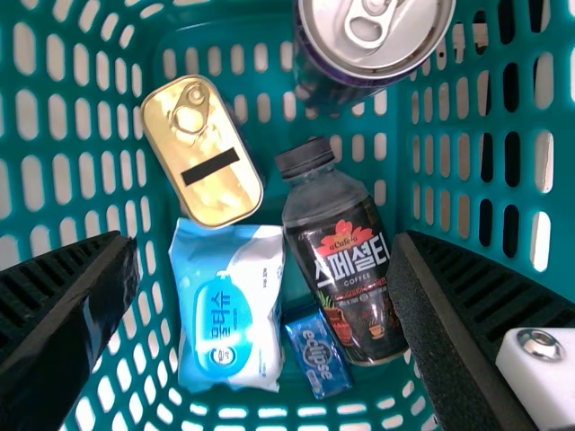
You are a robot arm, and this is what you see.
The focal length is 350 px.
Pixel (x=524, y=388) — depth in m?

0.060

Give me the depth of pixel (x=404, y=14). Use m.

0.124

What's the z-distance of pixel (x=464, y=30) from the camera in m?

0.184

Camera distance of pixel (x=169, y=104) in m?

0.229

